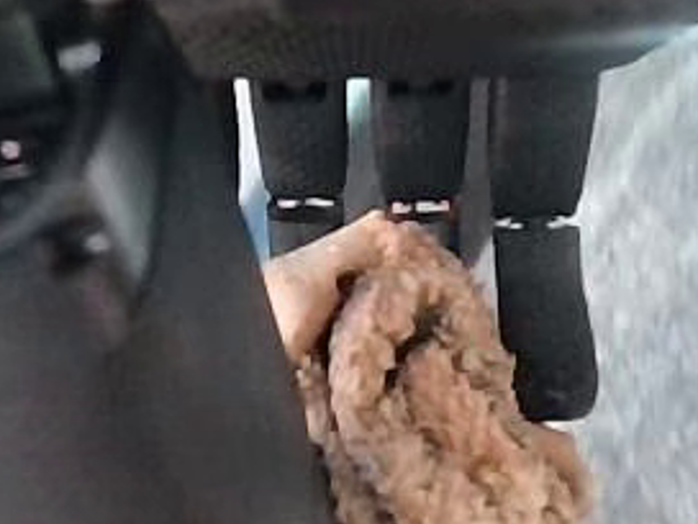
Which is nearer to the camera, would you say: the spot at 691,98 or the spot at 476,386? Reply in plain English.
Answer:
Between the spot at 691,98 and the spot at 476,386, the one that comes first in depth is the spot at 476,386.
Which is nearer to the camera, would you say: the spot at 532,147 or the spot at 232,255? Reply in plain English.
Answer:
Between the spot at 532,147 and the spot at 232,255, the one that comes first in depth is the spot at 232,255.
Which is nearer to the camera, would you say: the spot at 314,517 or the spot at 129,504? Reply in plain English.
Answer:
Between the spot at 314,517 and the spot at 129,504, the one that comes first in depth is the spot at 129,504.
distance camera the spot at 537,183
Reply in plain English.
Answer:
The depth at the spot at 537,183 is 128 mm.
distance the spot at 129,504 and the spot at 314,517
Reply in plain English.
Answer:
Taking depth into account, the spot at 129,504 and the spot at 314,517 are 30 mm apart.
